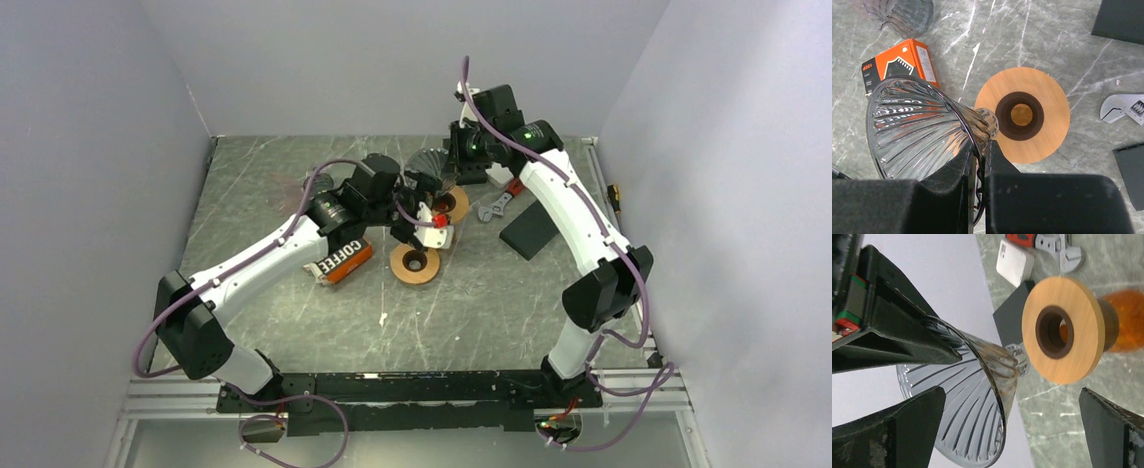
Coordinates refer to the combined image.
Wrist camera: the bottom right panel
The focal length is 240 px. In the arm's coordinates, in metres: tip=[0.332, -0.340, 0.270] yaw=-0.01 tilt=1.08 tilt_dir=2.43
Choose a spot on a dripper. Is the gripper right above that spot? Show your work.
Dripper: pixel (954, 412)
Going straight down, the gripper lands at: (1010, 391)
Gap right in the image: about -0.061 m
Gap up in the image: about -0.037 m
Image right, in the arm's axes = (cos(yaw), sin(yaw)) = (cos(-0.01), sin(-0.01)) = (1.000, -0.010)
Image up, in the arm's axes = (-sin(yaw), cos(yaw)) = (0.010, 1.000)
Move = gap right * image right + gap up * image up = -0.061 * (1.000, -0.010) + (-0.037) * (0.010, 1.000) = (-0.061, -0.036) m
Goal = tip + move = (0.332, -0.340) + (-0.061, -0.036) = (0.271, -0.376) m
Distance to move = sqrt((-0.061)^2 + (-0.036)^2) = 0.071 m
Lined up (within 0.02 m)? 0.071 >= 0.02, so no
